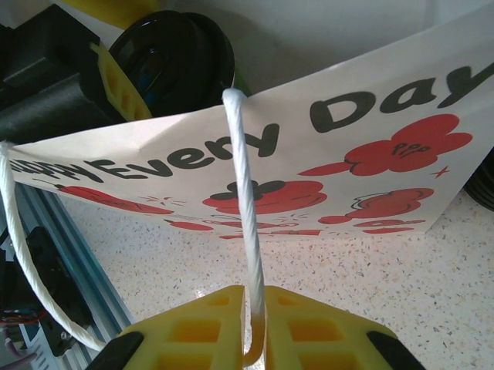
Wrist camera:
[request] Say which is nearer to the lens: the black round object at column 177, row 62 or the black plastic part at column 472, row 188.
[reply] The black round object
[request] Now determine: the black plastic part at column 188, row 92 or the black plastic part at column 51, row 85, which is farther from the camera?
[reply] The black plastic part at column 188, row 92
